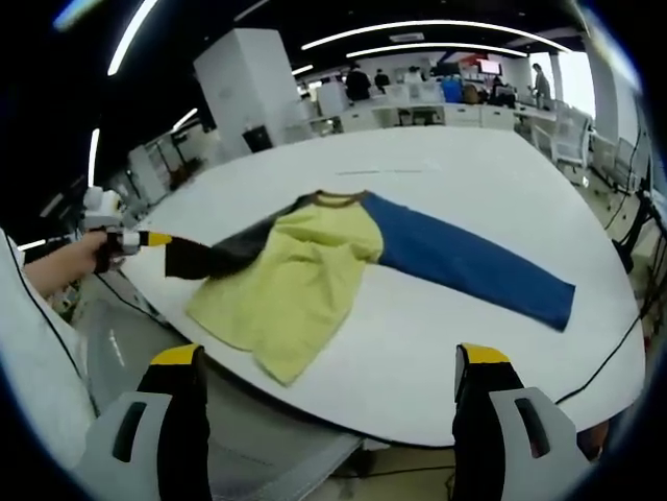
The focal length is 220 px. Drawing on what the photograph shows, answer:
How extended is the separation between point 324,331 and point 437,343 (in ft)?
0.43

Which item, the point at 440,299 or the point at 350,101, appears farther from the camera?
the point at 350,101

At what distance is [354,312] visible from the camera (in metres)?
0.27

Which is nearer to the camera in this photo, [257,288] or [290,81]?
[257,288]

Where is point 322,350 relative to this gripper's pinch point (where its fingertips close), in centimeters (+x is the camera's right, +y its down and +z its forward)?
(-2.0, 5.9, 10.9)

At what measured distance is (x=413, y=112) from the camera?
3.35m

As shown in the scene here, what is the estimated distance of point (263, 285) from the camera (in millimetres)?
339

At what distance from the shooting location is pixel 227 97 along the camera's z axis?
2373mm

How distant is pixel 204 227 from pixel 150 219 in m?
0.98

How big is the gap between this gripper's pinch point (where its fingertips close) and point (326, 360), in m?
0.12

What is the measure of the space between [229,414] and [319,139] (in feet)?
4.08

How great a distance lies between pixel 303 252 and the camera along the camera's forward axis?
37.5 cm

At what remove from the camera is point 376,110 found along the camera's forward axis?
2.07m

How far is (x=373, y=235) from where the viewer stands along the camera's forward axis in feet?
1.18

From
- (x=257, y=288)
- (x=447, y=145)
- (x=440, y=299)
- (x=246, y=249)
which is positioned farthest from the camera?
(x=447, y=145)

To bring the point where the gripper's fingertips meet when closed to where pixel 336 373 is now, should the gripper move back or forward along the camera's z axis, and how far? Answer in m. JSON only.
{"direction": "forward", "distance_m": 0.084}

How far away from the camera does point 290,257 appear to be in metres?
0.38

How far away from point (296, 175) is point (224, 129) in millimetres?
3008

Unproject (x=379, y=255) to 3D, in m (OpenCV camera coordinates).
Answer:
(0.073, 0.006, 0.320)

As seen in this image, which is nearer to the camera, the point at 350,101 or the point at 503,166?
the point at 503,166

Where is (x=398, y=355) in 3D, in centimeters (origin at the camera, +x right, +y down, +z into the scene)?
(7.3, 11.0, 20.7)

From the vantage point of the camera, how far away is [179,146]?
175.82 inches

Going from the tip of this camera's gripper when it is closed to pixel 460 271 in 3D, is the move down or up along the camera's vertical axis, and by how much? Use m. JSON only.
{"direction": "up", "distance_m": 0.027}

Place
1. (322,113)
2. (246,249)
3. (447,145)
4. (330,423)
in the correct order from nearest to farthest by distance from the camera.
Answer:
(330,423)
(246,249)
(447,145)
(322,113)

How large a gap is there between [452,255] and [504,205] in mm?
202

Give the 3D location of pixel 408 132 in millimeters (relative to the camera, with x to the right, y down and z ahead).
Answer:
(354, -539, 855)

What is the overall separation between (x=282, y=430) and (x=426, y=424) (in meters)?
0.15
